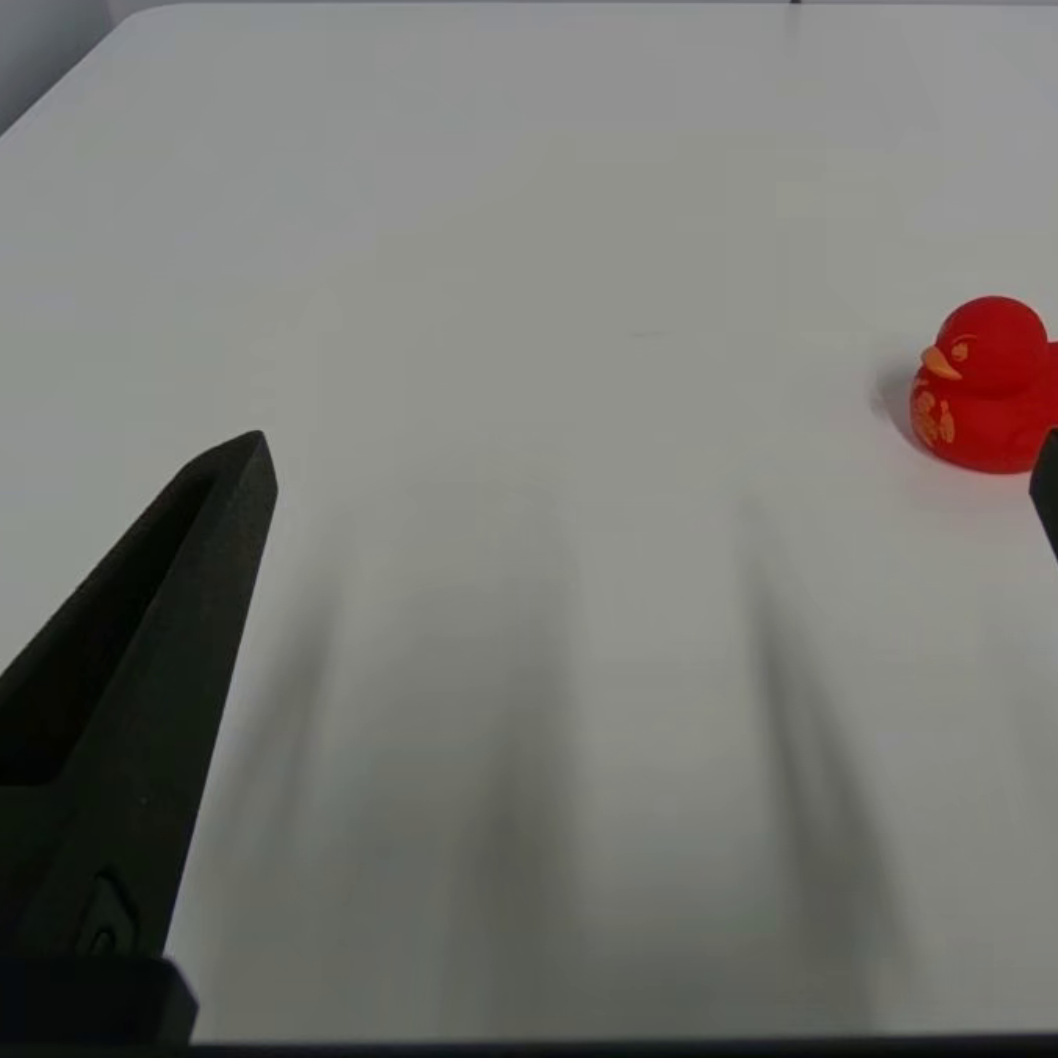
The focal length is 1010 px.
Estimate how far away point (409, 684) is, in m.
0.218
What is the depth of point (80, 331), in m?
0.321
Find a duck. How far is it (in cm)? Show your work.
Pixel: (1004, 387)
Opposite edges: (953, 462), (1046, 331)
Size in the image = √((1046 - 953)² + (462 - 331)²) = 161 px
Physical size ≈ 4.0 cm
Distance = focal length · physical size / size in the image = 1010 · 4.0 / 161 = 25.1 cm
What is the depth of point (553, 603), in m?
0.236
